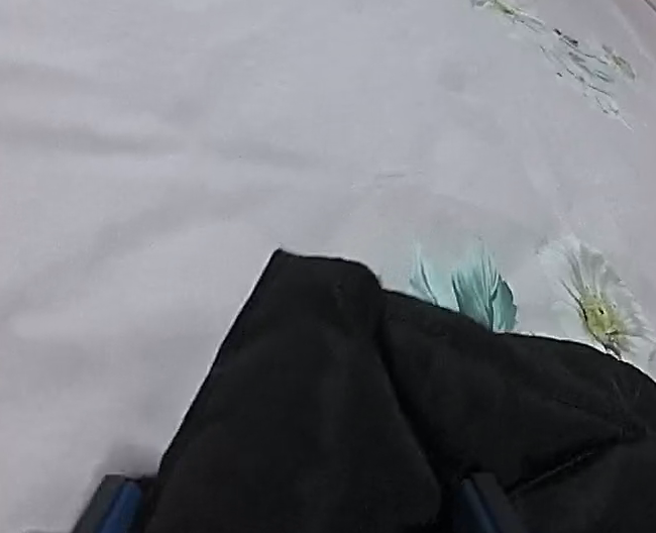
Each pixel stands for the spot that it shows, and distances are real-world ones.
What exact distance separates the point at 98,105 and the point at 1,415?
0.151m

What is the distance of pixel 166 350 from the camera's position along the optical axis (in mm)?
211

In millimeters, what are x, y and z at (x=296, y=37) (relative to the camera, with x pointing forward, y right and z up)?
(375, -19, 146)

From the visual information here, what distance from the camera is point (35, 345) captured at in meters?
0.185

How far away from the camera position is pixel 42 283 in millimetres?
199

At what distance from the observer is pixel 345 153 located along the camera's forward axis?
1.072 feet

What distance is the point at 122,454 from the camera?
0.597 feet

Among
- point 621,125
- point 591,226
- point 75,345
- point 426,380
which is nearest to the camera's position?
point 426,380

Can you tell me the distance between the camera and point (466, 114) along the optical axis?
0.425m

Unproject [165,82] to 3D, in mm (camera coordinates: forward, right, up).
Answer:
(291, -79, 92)

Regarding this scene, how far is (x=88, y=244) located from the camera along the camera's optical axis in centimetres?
21.8

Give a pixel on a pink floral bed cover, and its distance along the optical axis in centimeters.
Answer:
(100, 132), 25.2 centimeters

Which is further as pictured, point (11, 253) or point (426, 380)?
point (11, 253)

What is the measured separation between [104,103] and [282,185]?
91mm

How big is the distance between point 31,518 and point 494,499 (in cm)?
13.0

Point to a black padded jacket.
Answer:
(354, 436)

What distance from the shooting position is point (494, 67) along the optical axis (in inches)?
19.96

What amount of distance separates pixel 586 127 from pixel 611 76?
22.0cm

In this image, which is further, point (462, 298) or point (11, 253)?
point (462, 298)
